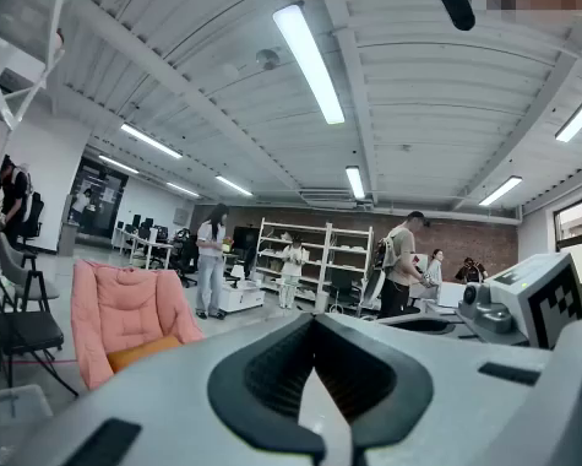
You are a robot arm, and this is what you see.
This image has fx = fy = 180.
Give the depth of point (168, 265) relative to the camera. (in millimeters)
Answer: I'd estimate 4348 millimeters.
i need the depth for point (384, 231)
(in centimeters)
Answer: Roughly 432.9 centimeters from the viewpoint.
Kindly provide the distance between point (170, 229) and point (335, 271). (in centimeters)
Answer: The distance is about 508.6 centimeters.
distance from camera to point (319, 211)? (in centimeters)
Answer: About 515.1 centimeters.
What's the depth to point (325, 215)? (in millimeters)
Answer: 5054 millimeters, roughly.
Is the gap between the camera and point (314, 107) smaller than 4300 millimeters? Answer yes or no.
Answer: Yes.
